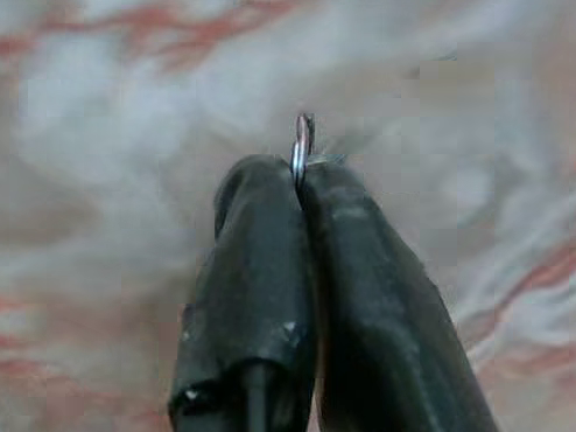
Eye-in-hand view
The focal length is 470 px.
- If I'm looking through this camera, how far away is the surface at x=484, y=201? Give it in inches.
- ~8.2 in.
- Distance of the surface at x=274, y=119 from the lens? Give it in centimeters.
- ~16.5 cm.
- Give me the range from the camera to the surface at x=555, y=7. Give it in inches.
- ~6.5 in.
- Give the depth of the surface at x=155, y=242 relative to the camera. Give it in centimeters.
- ~18.5 cm.
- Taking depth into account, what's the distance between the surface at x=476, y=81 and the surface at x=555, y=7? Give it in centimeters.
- ~3.5 cm.
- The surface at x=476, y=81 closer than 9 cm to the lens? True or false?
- False.
